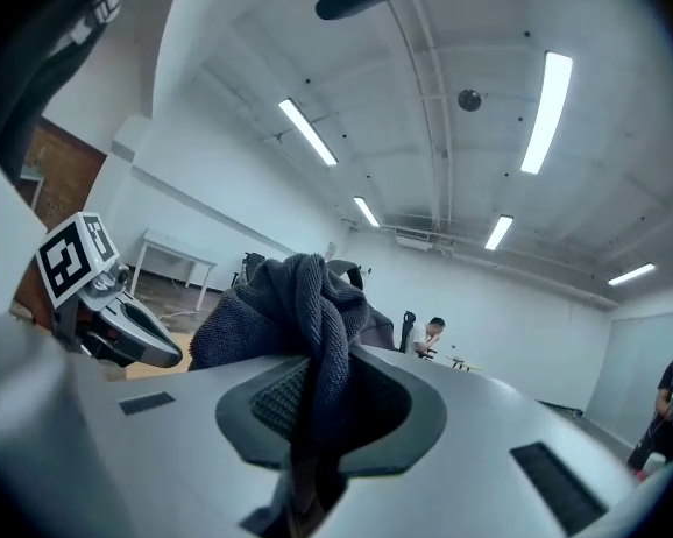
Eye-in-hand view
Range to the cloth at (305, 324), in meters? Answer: 0.09m
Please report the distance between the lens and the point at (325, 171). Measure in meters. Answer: 3.53m
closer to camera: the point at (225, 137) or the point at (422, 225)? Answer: the point at (225, 137)
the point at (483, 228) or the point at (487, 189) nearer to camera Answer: the point at (487, 189)
